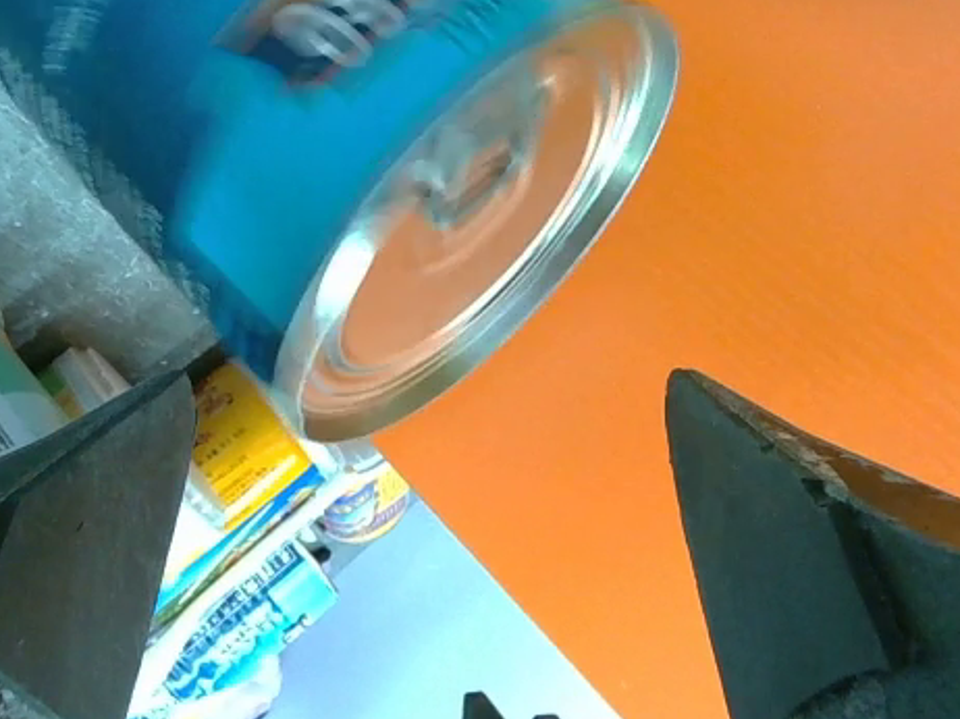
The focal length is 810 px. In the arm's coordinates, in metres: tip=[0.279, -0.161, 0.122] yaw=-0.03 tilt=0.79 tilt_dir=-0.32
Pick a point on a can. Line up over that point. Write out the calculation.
Can: pixel (348, 98)
Where the gripper would land: (423, 383)
Error right in the image ≈ -0.001 m
Error up in the image ≈ 0.073 m
Image right, in the arm's axes = (cos(yaw), sin(yaw)) = (cos(-0.03), sin(-0.03)) = (1.000, -0.030)
Image up, in the arm's axes = (-sin(yaw), cos(yaw)) = (0.030, 1.000)
Move = error right × image right + error up × image up = -0.001 × (1.000, -0.030) + 0.073 × (0.030, 1.000) = (0.001, 0.073) m
New position = tip + move = (0.279, -0.161) + (0.001, 0.073) = (0.280, -0.088) m
Length of the move = √(0.001² + 0.073²) = 0.073 m
Already lined up (within 0.02 m)? 0.073 ≥ 0.02, so no
